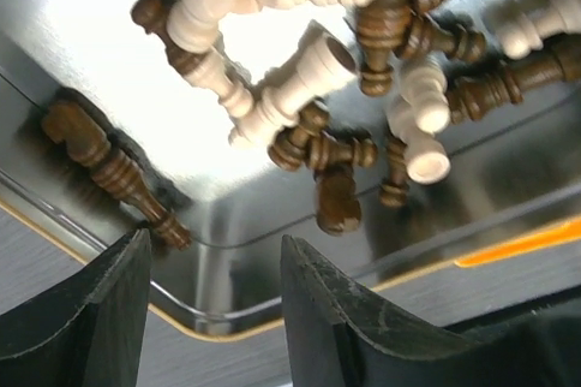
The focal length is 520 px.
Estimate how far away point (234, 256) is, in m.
0.249
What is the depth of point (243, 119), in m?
0.193
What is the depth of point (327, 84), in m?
0.177
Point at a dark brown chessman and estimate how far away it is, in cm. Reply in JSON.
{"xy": [71, 127], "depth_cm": 20.0}
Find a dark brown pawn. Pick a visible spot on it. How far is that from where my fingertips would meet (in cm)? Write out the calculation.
Where the fingertips would meet: pixel (210, 242), depth ≈ 14.9 cm
Dark brown pawn: pixel (340, 213), depth ≈ 19.3 cm
Forward = object depth - fingertip depth = 19.3 - 14.9 = 4.4 cm
Right of the fingertips ≈ 4.7 cm
Down from the fingertips ≈ -0.5 cm
Distance = sqrt(forward^2 + right^2 + down^2) = sqrt(4.4^2 + 4.7^2 + (-0.5)^2) = 6.5 cm
